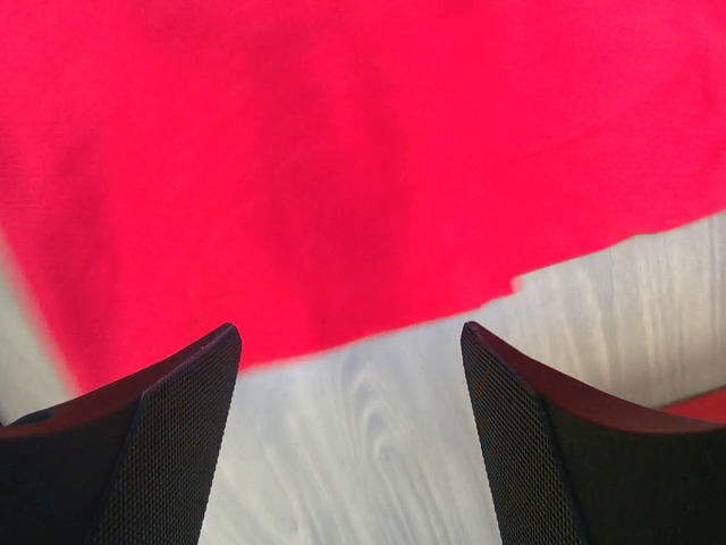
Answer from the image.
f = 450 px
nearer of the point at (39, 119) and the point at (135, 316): The point at (39, 119).
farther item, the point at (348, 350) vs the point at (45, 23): The point at (348, 350).
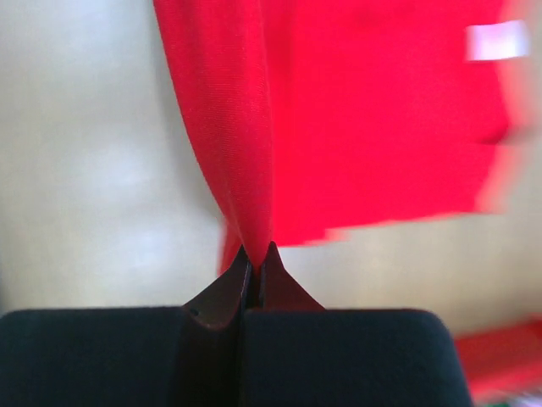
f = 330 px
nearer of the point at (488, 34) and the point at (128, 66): The point at (128, 66).
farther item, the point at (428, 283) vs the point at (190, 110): The point at (428, 283).
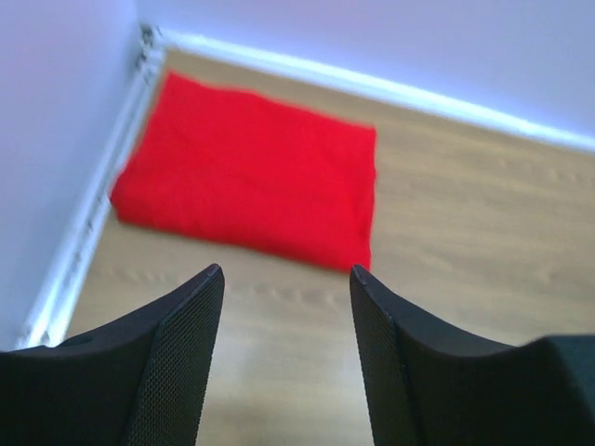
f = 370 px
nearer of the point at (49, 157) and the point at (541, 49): The point at (49, 157).
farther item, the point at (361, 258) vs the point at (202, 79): The point at (202, 79).
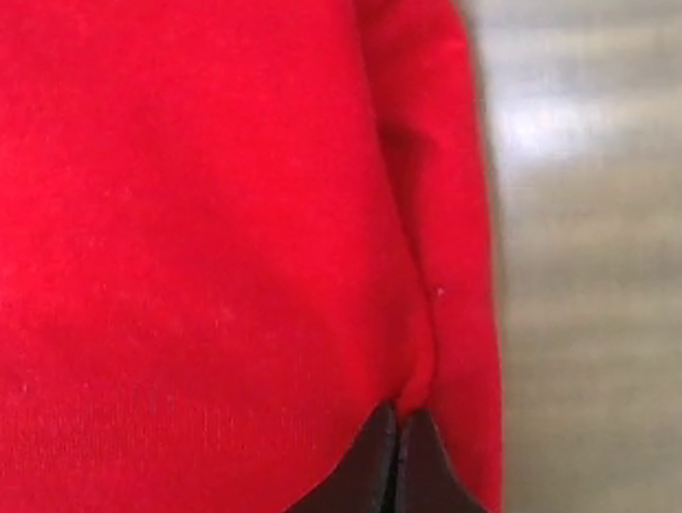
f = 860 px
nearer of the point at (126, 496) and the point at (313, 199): The point at (313, 199).
